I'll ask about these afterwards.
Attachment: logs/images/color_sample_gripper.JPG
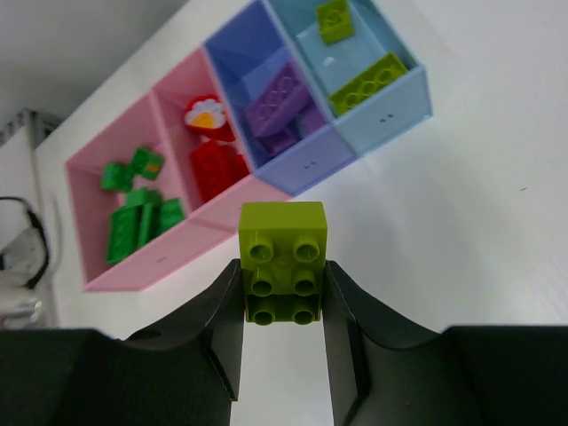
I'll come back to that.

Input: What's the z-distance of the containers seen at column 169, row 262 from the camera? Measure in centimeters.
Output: Approximately 37.1 cm.
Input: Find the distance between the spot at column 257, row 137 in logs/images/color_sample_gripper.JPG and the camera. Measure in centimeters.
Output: Approximately 32.0 cm.
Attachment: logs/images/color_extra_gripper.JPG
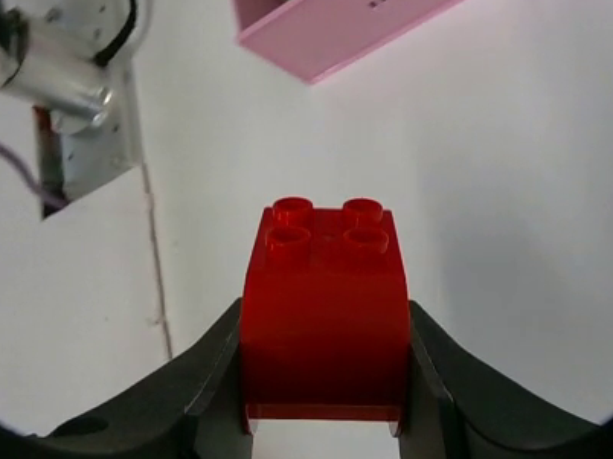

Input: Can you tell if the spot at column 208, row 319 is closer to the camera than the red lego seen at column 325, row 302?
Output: No.
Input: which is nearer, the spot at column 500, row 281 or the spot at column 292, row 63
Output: The spot at column 500, row 281.
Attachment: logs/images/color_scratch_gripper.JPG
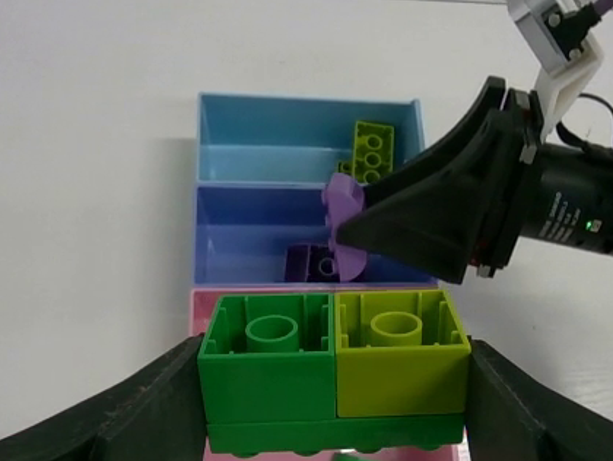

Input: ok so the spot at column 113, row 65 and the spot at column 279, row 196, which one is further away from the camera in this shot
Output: The spot at column 113, row 65.
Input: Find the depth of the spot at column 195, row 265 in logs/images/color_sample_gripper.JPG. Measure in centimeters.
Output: Approximately 38.8 cm.
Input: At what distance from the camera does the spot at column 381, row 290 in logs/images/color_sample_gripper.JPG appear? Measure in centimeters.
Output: Approximately 29.6 cm.
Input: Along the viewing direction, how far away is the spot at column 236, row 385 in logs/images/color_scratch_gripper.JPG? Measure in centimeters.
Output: Approximately 13.1 cm.
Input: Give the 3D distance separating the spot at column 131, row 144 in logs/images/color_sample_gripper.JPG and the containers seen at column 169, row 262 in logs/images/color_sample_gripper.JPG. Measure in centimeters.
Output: Approximately 16.0 cm.
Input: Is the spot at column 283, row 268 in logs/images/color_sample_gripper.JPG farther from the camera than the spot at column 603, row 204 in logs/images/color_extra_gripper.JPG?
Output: No.
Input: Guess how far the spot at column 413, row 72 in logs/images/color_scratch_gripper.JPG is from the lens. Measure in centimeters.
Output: Approximately 54.8 cm.
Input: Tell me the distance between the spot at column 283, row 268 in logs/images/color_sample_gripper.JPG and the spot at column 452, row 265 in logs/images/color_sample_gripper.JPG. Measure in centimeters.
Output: Approximately 19.8 cm.
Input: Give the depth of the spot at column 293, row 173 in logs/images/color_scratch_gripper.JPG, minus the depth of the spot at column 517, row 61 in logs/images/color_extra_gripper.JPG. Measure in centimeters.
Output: 16.9 cm.
